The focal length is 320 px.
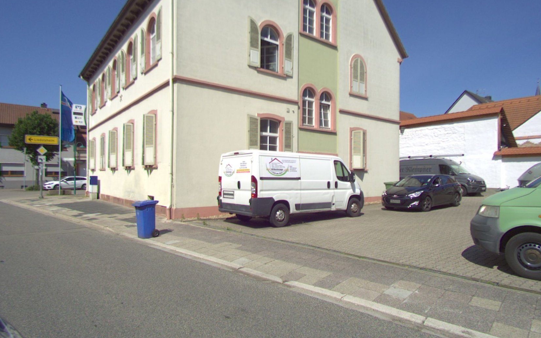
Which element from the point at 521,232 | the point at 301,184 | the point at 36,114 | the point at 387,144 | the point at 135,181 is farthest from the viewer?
the point at 36,114

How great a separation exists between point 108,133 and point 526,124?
37523 mm

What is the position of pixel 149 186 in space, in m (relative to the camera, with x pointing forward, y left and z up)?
(12.35, 4.62, -0.65)

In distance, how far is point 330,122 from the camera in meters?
15.5

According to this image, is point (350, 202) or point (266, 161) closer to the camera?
point (266, 161)

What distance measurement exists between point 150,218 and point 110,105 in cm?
1176

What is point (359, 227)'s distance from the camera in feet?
30.8

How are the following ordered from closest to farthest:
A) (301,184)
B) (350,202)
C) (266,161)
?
1. (266,161)
2. (301,184)
3. (350,202)

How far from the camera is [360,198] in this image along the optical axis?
38.8ft

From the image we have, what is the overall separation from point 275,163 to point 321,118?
6.78 meters

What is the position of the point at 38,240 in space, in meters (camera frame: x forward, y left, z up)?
(7.85, 5.65, -1.70)

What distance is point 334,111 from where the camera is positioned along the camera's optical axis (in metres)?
15.5

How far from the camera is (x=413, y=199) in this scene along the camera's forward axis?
12788 millimetres

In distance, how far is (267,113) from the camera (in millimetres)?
12888

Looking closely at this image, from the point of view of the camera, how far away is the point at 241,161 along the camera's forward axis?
941 centimetres

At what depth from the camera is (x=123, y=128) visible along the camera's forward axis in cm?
1445

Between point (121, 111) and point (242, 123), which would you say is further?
point (121, 111)

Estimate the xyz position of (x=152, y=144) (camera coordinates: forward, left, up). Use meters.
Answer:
(11.93, 4.35, 0.87)

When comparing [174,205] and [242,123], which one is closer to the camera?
[174,205]

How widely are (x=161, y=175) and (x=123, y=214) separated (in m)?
2.75

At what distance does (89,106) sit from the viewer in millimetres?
22716

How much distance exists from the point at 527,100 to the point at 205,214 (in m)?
40.7

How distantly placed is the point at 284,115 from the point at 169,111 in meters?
4.79
